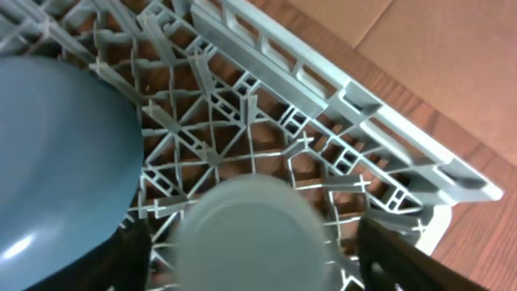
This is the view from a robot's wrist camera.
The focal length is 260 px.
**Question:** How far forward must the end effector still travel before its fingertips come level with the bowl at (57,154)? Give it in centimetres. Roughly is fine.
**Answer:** Roughly 7 cm ahead of the tips.

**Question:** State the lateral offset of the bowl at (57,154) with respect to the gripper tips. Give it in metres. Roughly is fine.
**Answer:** 0.13 m to the left to line up with the bowl at (57,154).

